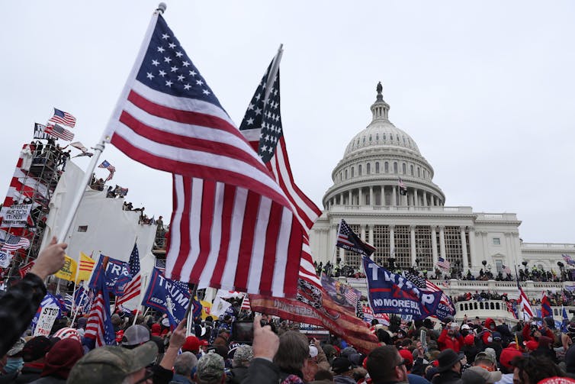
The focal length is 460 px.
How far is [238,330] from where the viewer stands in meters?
5.59

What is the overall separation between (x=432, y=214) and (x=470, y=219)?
4.95 meters

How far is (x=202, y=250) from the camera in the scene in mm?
5117

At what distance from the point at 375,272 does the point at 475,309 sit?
81.7 feet

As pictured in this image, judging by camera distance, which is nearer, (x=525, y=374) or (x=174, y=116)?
(x=525, y=374)

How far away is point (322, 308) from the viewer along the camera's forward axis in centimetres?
775

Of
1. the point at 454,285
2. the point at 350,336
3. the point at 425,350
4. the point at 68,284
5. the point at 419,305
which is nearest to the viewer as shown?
the point at 350,336

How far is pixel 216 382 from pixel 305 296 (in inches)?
165

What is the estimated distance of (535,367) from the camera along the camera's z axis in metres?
3.58

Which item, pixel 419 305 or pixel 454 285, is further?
pixel 454 285

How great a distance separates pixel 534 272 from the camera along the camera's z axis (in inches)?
1880

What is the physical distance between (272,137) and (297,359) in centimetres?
421

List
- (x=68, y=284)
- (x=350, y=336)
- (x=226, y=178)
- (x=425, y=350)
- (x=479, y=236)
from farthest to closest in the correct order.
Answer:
1. (x=479, y=236)
2. (x=68, y=284)
3. (x=425, y=350)
4. (x=350, y=336)
5. (x=226, y=178)

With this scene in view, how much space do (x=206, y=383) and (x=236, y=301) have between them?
1767cm

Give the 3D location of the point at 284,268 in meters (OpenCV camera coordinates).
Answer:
(-0.04, 0.87, 5.23)

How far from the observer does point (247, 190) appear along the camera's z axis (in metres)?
5.35

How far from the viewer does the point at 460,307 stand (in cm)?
3394

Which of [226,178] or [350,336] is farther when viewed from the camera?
[350,336]

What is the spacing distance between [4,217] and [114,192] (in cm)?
1198

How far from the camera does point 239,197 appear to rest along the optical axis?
538cm

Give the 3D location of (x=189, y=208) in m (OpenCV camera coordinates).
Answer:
(-1.13, 0.19, 5.27)

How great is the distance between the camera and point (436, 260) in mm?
58750

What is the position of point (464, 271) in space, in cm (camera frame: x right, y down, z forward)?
(2195, 986, 5697)
